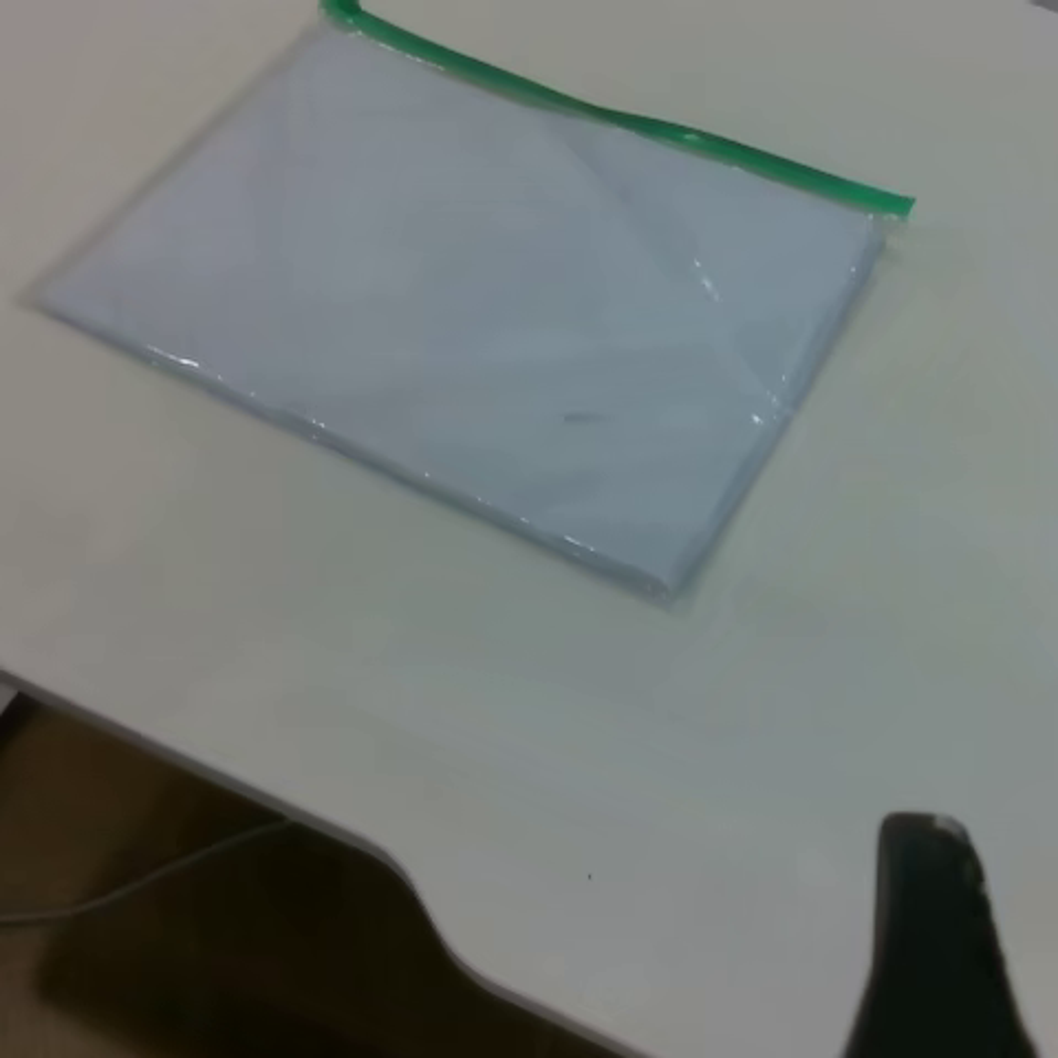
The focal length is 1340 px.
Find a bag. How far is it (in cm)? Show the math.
Pixel: (486, 309)
Edges: (206, 132), (798, 406)
Size in pixels = sqrt((798 - 206)^2 + (406 - 132)^2) = 652 px
Real size: about 31.3 cm
Distance from the camera = focal length * real size / size in pixels = 1340 * 31.3 / 652 = 64.3 cm
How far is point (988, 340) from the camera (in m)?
0.605
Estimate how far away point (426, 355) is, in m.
0.580
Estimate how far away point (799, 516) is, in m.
0.551
